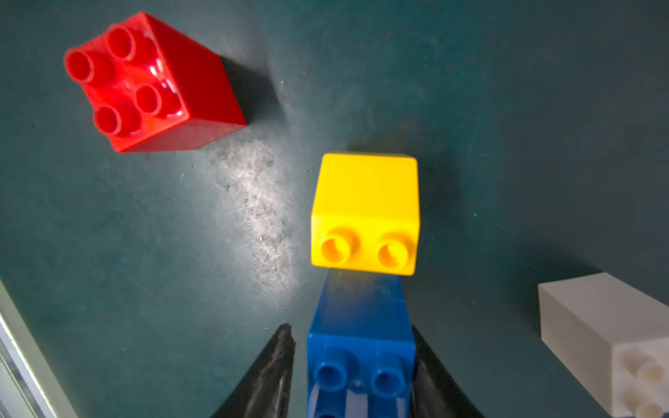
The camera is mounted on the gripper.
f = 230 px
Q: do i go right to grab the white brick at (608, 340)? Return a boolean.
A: true
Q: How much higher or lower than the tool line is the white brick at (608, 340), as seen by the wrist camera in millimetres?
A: up by 6 millimeters
